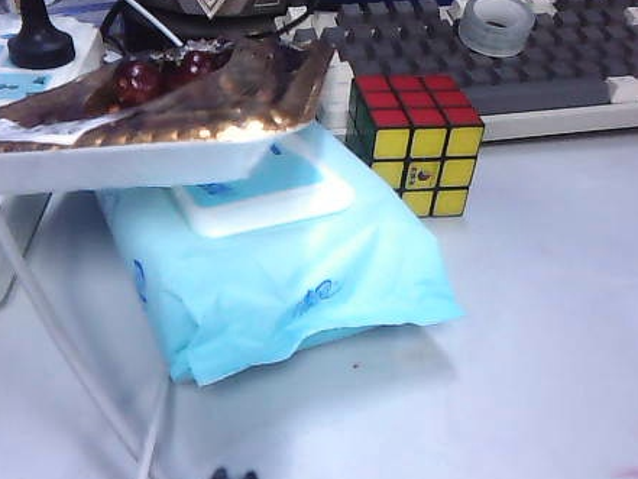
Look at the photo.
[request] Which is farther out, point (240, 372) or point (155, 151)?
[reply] point (240, 372)
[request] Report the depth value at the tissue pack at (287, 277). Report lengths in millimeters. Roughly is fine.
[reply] 250
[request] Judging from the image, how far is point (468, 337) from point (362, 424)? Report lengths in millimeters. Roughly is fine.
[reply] 66
